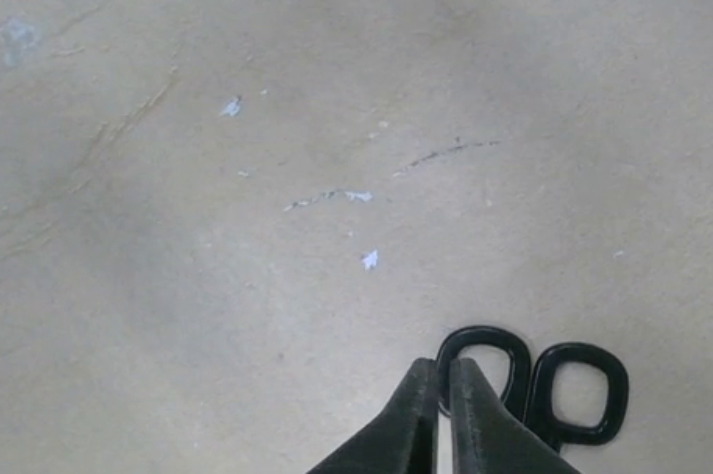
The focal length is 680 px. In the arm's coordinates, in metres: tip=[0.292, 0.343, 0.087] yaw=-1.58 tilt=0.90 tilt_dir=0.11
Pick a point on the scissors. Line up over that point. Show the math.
Scissors: pixel (528, 390)
Where the gripper would land: (477, 346)
Error right in the picture: about 0.016 m
Error up in the picture: about -0.014 m
Picture right, in the arm's axes = (cos(yaw), sin(yaw)) = (cos(-1.58), sin(-1.58)) = (-0.009, -1.000)
Picture up, in the arm's axes = (-sin(yaw), cos(yaw)) = (1.000, -0.009)
Move = error right * picture right + error up * picture up = 0.016 * (-0.009, -1.000) + (-0.014) * (1.000, -0.009) = (-0.014, -0.016) m
New position = tip + move = (0.292, 0.343) + (-0.014, -0.016) = (0.278, 0.327) m
Length of the move = sqrt((-0.014)^2 + (-0.016)^2) = 0.021 m
Already lined up (within 0.02 m)? 0.021 >= 0.02, so no
